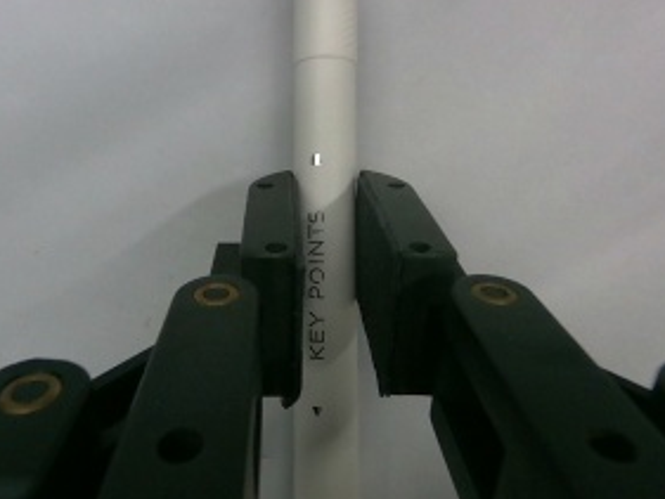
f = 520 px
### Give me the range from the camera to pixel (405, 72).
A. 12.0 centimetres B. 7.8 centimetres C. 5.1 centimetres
A. 12.0 centimetres

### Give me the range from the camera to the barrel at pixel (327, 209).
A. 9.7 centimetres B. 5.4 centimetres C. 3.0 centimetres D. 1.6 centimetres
A. 9.7 centimetres

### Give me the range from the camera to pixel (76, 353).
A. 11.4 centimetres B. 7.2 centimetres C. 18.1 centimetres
A. 11.4 centimetres

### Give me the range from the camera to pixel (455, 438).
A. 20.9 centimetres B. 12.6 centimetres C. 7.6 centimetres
C. 7.6 centimetres

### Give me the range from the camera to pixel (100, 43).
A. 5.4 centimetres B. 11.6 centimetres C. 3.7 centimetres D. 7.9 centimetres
B. 11.6 centimetres

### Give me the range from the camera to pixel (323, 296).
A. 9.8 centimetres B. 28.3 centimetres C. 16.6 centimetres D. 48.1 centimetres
A. 9.8 centimetres

